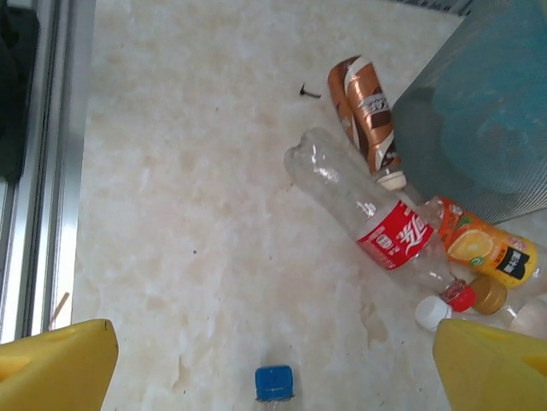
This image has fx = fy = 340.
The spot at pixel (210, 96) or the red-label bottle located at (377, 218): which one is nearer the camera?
the red-label bottle located at (377, 218)
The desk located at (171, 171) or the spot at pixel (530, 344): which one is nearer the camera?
the spot at pixel (530, 344)
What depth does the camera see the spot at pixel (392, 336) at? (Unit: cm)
34.5 centimetres
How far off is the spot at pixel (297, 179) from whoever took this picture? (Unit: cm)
36.5 centimetres
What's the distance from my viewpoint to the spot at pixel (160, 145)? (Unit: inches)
13.6 inches
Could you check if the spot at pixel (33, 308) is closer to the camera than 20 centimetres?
no
